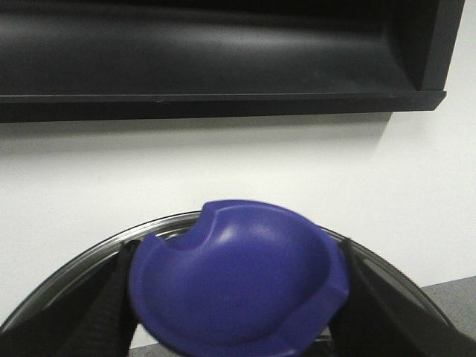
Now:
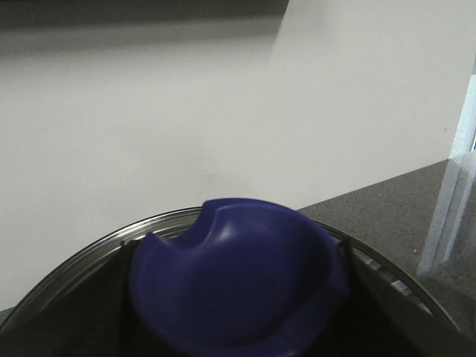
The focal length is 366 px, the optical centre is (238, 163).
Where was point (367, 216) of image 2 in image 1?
[456, 311]
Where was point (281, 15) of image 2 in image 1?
[385, 123]
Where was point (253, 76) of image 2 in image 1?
[356, 170]
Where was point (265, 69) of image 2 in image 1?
[367, 165]
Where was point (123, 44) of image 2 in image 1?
[259, 141]
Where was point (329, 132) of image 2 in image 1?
[420, 224]
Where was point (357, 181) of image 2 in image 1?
[445, 274]
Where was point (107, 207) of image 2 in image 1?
hidden
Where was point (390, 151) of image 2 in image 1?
out of view
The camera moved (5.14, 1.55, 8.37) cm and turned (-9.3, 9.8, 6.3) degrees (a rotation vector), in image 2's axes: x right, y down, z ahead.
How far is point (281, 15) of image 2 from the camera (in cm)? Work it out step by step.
In image 1: (385, 123)
Lens distortion: small
Without the rotation = (385, 123) rotated by (9.3, -9.8, -6.3) degrees = (312, 52)
Parallax in y = 52 - 15 = 37 px
Pixels from centre = 52 - 163 = -111 px
Depth = (focal length × move down - pixels from centre × move ahead) / parallax = (366 × 1.55 - (-111) × 8.37) / 37 = (567.3 - (-929.07)) / 37 = 1496.37 / 37 = 40.4 cm
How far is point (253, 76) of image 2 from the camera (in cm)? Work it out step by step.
In image 1: (356, 170)
Lens distortion: small
Without the rotation = (356, 170) rotated by (9.3, -9.8, -6.3) degrees = (288, 102)
Parallax in x = 288 - 253 = 35 px
Pixels from centre = 288 - 238 = 50 px
Depth = (focal length × move right - pixels from centre × move ahead) / parallax = (366 × 5.14 - 50 × 8.37) / 35 = (1881.24 - 418.5) / 35 = 1462.74 / 35 = 41.8 cm
